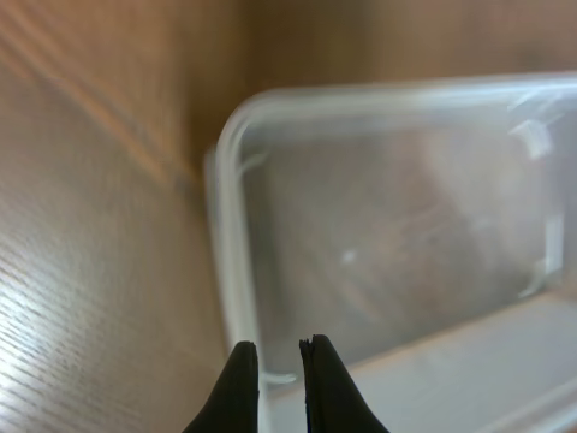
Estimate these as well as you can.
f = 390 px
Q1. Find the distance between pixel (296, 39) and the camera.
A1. approximately 215 millimetres

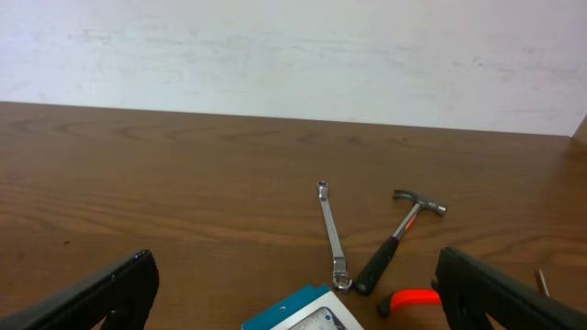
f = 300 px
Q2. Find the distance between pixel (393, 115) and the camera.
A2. approximately 607 millimetres

